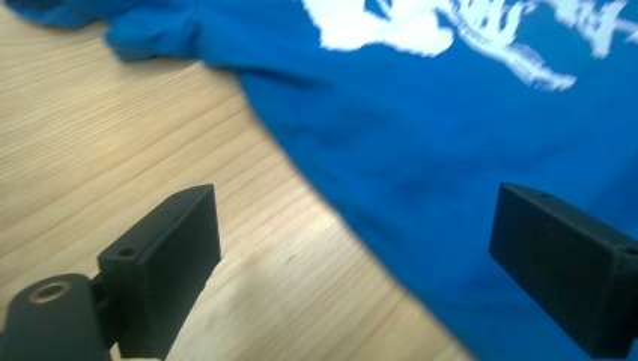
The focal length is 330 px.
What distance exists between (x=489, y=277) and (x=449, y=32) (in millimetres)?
134

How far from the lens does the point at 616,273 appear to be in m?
0.061

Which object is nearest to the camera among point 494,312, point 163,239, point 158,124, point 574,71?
point 163,239

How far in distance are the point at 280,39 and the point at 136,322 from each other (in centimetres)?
14.8

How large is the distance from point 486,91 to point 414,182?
7.0 cm

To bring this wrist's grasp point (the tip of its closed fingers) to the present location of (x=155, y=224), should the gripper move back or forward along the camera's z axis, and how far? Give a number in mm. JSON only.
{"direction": "back", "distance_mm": 41}

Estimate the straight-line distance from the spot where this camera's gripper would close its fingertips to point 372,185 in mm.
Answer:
32

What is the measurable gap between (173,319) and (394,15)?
0.184 m

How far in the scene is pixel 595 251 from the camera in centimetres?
6.5

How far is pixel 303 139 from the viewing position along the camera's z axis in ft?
0.493

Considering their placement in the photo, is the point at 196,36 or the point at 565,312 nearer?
the point at 565,312

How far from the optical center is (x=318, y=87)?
0.158 meters

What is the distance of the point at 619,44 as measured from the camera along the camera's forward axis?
0.619 feet

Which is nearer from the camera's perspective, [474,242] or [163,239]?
[163,239]

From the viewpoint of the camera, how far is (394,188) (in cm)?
14.2

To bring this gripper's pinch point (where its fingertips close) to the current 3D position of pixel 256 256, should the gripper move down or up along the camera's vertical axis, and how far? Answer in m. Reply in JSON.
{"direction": "down", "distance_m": 0.024}

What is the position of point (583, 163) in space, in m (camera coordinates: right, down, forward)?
(0.122, -0.008, 0.149)

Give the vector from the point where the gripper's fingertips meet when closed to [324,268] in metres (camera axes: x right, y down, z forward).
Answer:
(-0.008, 0.029, 0.017)

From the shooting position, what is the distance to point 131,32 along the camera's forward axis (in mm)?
170

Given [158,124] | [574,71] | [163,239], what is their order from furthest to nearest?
[574,71], [158,124], [163,239]

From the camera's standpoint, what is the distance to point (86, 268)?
0.125 m

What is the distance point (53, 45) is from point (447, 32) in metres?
0.215

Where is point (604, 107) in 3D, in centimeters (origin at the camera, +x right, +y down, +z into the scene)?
(14.9, -3.8, 16.8)

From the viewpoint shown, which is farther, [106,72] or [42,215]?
[106,72]

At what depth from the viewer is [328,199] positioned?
0.142 meters

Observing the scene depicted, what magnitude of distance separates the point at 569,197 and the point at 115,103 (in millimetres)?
212

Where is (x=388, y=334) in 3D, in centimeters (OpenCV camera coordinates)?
(2.7, 5.8, 12.1)
